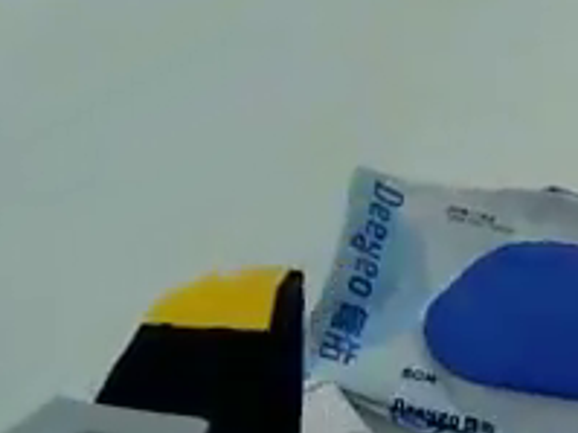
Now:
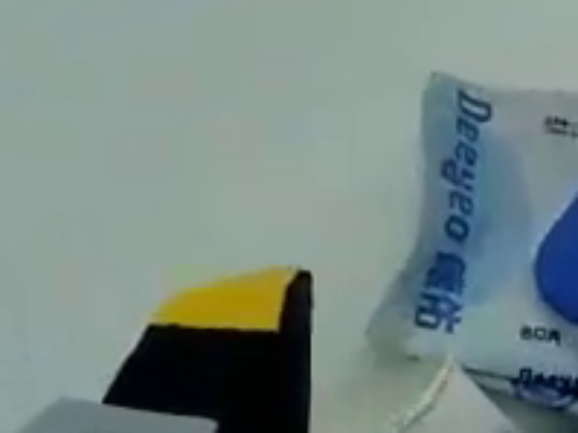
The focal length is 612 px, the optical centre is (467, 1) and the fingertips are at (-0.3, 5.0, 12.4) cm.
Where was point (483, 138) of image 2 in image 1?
[394, 219]
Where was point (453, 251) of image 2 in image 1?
[357, 304]
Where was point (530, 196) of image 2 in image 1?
[427, 267]
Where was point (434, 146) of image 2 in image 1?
[350, 222]
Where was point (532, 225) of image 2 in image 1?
[426, 290]
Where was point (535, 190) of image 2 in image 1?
[433, 263]
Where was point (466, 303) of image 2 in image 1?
[362, 344]
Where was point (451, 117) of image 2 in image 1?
[366, 201]
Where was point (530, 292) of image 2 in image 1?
[417, 342]
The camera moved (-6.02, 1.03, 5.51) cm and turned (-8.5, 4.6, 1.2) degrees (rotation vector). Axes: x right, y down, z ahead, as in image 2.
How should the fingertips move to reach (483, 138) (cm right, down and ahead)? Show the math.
Same point in image 1: (394, 219)
Lens distortion: small
With the camera's turn undone = (394, 219) rotated by (8.5, -4.6, -1.2) degrees = (351, 125)
Shift in x = 351 − 483 = -132 px
Pixels from centre = 351 − 467 = -116 px
Depth = (focal length × move right − pixels from centre × move ahead) ÷ shift = (612 × (-6.02) − (-116) × 5.51) ÷ (-132) = (-3684.24 − (-639.16)) ÷ (-132) = -3045.08 ÷ (-132) = 23.1 cm
Right of the camera = (x − centre x) × depth ÷ focal length = (483 − 467) × 23.1 ÷ 612 = 0.6 cm
Down from the camera = (y − centre y) × depth ÷ focal length = (138 − 1) × 23.1 ÷ 612 = 5.2 cm
From the fingertips = (right, down, depth) − fingertips = (0.6, 5.2, 23.1) − (-0.3, 5.0, 12.4) = (0.9, 0.2, 10.7) cm
Between the fingers? no
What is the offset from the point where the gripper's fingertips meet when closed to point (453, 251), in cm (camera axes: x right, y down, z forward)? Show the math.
Same point in image 1: (357, 304)
Lens distortion: too large to triangulate
Depth by eye ≈ 19.3 cm
Right of the camera ≈ -0.5 cm
Down from the camera ≈ 8.4 cm
From the fingertips = (right, down, depth) − fingertips = (-0.5, 8.4, 19.3) − (-0.3, 5.0, 12.4) = (-0.2, 3.4, 6.9) cm
Between the fingers? no
